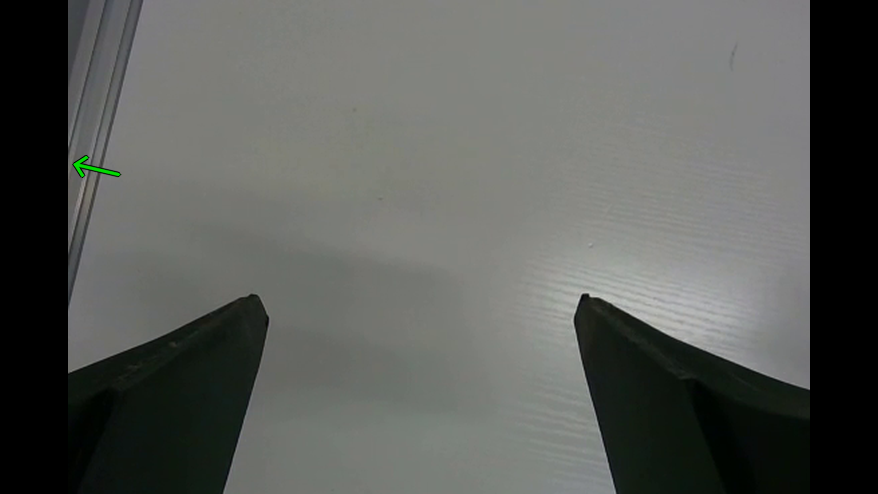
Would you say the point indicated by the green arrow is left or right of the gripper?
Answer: I'm going with left.
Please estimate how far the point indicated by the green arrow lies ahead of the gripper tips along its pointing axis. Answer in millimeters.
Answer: 151 mm or so.
